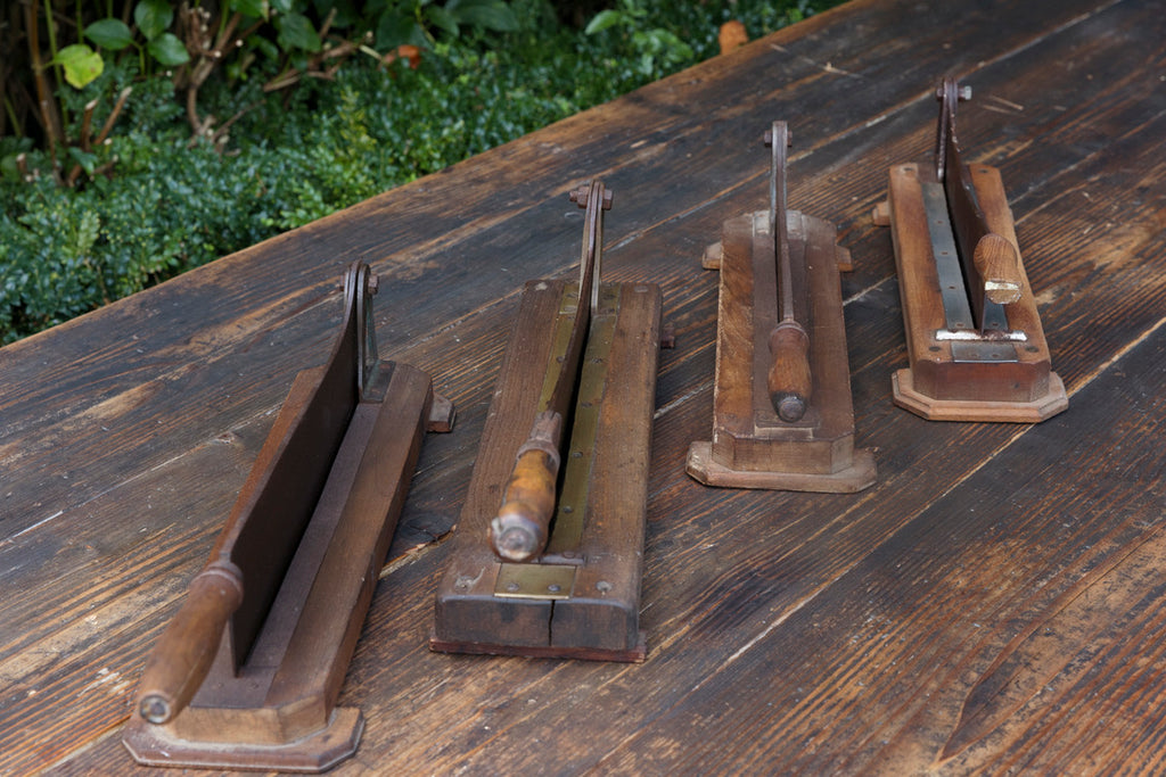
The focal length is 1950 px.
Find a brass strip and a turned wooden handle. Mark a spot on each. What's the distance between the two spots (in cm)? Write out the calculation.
Brass strip: pixel (585, 428), depth ~ 150.7 cm
Turned wooden handle: pixel (189, 643), depth ~ 118.2 cm
Difference in the image plane ~ 27.0 cm
Depth difference = 150.7 - 118.2 = 32.5 cm
Total distance = sqrt(difference in the image plane**2 + depth difference**2) = sqrt(27.0**2 + 32.5**2) = 42.3 cm
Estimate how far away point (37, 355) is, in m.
1.693
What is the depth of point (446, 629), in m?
1.348
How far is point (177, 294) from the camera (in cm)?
178.4
